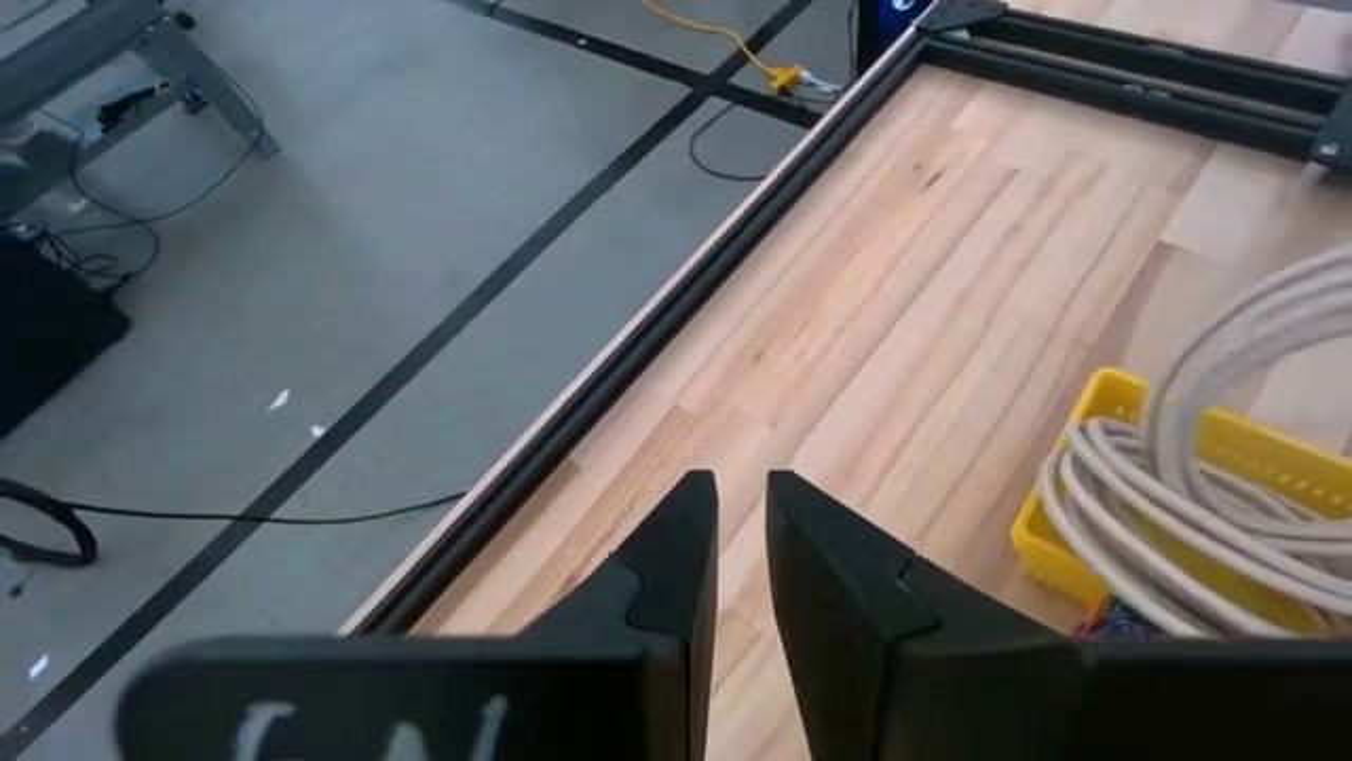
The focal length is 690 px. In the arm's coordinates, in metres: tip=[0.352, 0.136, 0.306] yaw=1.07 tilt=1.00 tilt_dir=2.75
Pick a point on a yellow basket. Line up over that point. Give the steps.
Yellow basket: at (1306, 474)
Spot straight below the gripper: below the image
Gap right in the image ≈ 0.258 m
Gap up in the image ≈ 0.113 m
Image right, in the arm's axes = (cos(yaw), sin(yaw)) = (cos(1.07), sin(1.07)) = (0.480, 0.877)
Image up, in the arm's axes = (-sin(yaw), cos(yaw)) = (-0.877, 0.480)
Move = gap right × image right + gap up × image up = 0.258 × (0.480, 0.877) + 0.113 × (-0.877, 0.480) = (0.025, 0.281) m
Goal = tip + move = (0.352, 0.136) + (0.025, 0.281) = (0.377, 0.417) m
Distance to move = √(0.025² + 0.281²) = 0.282 m
Lined up before moving (within 0.02 m)? 0.282 ≥ 0.02, so no
